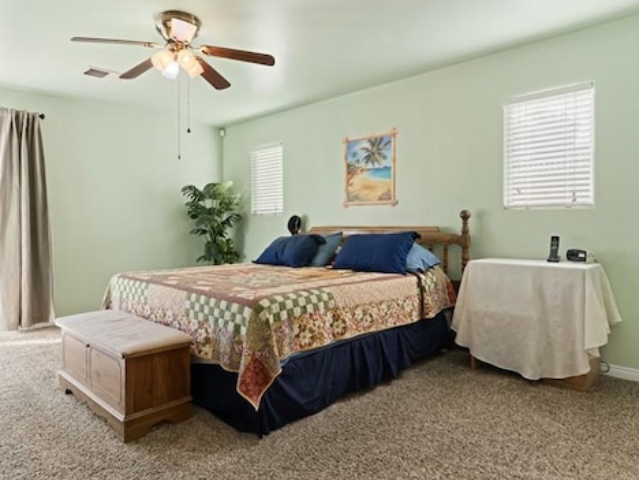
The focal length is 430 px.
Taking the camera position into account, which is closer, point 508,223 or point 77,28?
point 77,28

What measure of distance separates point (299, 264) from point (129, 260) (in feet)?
8.69

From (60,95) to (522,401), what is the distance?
5451mm

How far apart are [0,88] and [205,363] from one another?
4075mm

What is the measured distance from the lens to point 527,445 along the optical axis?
2.26 metres

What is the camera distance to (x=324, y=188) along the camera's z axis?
5.32m

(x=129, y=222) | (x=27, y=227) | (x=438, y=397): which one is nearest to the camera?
(x=438, y=397)

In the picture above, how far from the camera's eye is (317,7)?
9.90 ft

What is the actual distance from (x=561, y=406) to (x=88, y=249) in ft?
16.6

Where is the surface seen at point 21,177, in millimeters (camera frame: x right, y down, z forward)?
(-3184, -669, 4484)

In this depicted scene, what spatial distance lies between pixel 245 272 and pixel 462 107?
2516mm

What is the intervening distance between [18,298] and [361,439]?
4.06 m

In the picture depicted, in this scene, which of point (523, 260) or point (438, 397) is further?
point (523, 260)

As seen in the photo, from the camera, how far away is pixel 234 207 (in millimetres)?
6390

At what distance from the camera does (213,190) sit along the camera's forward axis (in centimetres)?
604

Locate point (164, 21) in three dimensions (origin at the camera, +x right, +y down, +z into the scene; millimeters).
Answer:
(-1087, -1526, 3004)

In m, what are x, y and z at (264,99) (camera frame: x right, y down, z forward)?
(-0.67, -1.68, 5.18)

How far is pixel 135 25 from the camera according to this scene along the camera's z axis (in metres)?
3.19

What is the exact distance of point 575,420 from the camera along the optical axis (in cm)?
256

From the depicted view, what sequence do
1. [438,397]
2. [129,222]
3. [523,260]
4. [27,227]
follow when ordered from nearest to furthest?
[438,397] → [523,260] → [27,227] → [129,222]

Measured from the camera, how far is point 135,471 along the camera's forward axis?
1950mm

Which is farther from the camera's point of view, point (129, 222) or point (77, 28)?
point (129, 222)

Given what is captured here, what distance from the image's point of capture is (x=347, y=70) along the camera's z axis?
4.25 metres
